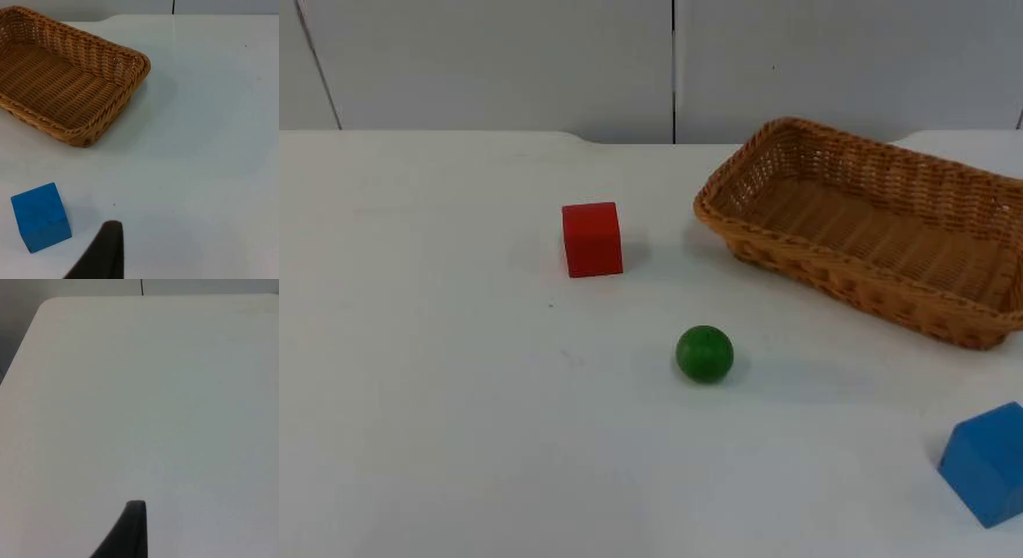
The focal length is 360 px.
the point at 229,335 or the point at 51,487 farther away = point at 229,335
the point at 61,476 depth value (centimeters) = 46.1
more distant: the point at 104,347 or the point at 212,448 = point at 104,347
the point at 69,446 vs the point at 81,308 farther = point at 81,308
